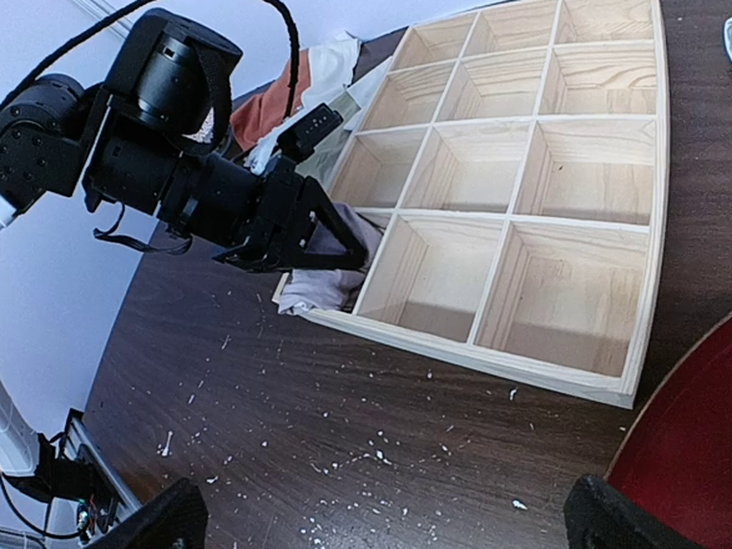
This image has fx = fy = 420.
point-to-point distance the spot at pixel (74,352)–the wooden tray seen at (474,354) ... 76.0cm
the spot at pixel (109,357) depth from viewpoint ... 63.9cm
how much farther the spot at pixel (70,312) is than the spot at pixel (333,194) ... 28.2cm
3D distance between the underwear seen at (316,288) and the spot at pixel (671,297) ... 24.3cm
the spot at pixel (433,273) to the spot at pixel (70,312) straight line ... 68.8cm
